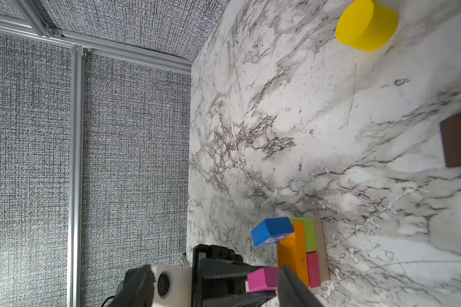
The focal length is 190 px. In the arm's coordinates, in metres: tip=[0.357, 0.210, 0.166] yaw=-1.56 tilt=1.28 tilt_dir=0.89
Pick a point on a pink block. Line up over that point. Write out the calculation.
Pink block: pixel (314, 269)
Going straight down, the gripper lands at: (394, 249)
Gap right in the picture ≈ -0.059 m
Gap up in the picture ≈ -0.027 m
Picture right, in the arm's axes = (cos(yaw), sin(yaw)) = (cos(-1.56), sin(-1.56)) = (0.011, -1.000)
Picture up, in the arm's axes = (-sin(yaw), cos(yaw)) = (1.000, 0.011)
Move = gap right × picture right + gap up × picture up = -0.059 × (0.011, -1.000) + (-0.027) × (1.000, 0.011) = (-0.028, 0.059) m
Goal = tip + move = (0.357, 0.210) + (-0.028, 0.059) = (0.329, 0.269) m
Distance to move = √((-0.028)² + 0.059²) = 0.065 m
Lined up already (within 0.02 m)? 0.065 ≥ 0.02, so no
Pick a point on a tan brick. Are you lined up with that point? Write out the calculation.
Tan brick: pixel (320, 248)
Going straight down, the gripper lands at: (394, 249)
Gap right in the picture ≈ -0.061 m
Gap up in the picture ≈ -0.010 m
Picture right, in the arm's axes = (cos(yaw), sin(yaw)) = (cos(-1.56), sin(-1.56)) = (0.011, -1.000)
Picture up, in the arm's axes = (-sin(yaw), cos(yaw)) = (1.000, 0.011)
Move = gap right × picture right + gap up × picture up = -0.061 × (0.011, -1.000) + (-0.010) × (1.000, 0.011) = (-0.011, 0.061) m
Goal = tip + move = (0.357, 0.210) + (-0.011, 0.061) = (0.346, 0.271) m
Distance to move = √((-0.011)² + 0.061²) = 0.062 m
Lined up (within 0.02 m)? 0.062 ≥ 0.02, so no
